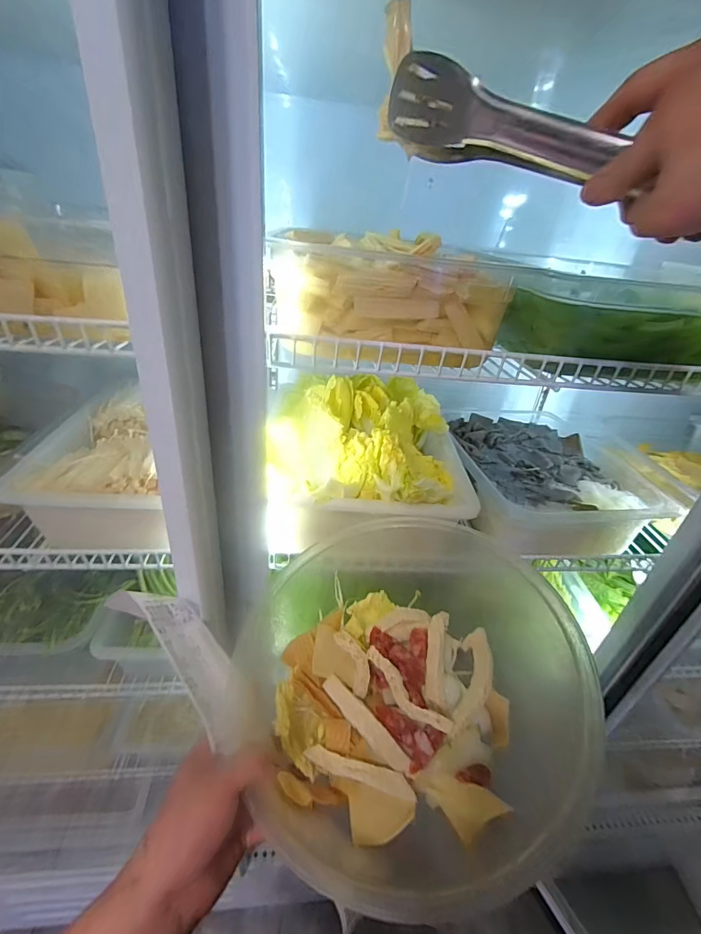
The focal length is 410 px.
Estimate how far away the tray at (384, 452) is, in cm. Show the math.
Edges: (266, 496), (478, 498)
Real size ≈ 29.5 cm
Size in pixels = √((478 − 266)² + (498 − 496)²) = 212 px
Depth = focal length × real size / size in pixels = 410 × 29.5 / 212 = 57.1 cm
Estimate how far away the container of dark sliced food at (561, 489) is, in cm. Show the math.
Edges: (472, 484), (678, 511)
Real size ≈ 33.5 cm
Size in pixels = √((678 − 472)² + (511 − 484)²) = 208 px
Depth = focal length × real size / size in pixels = 410 × 33.5 / 208 = 66.0 cm
